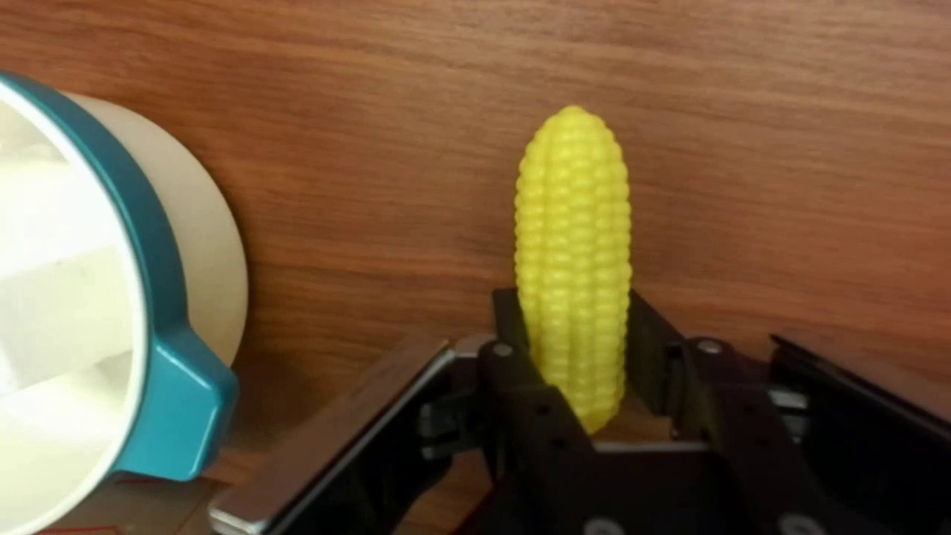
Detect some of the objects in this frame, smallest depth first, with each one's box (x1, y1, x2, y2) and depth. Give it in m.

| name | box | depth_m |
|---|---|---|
| white block | [0, 247, 133, 398] | 0.149 |
| white and teal container | [0, 73, 247, 535] | 0.162 |

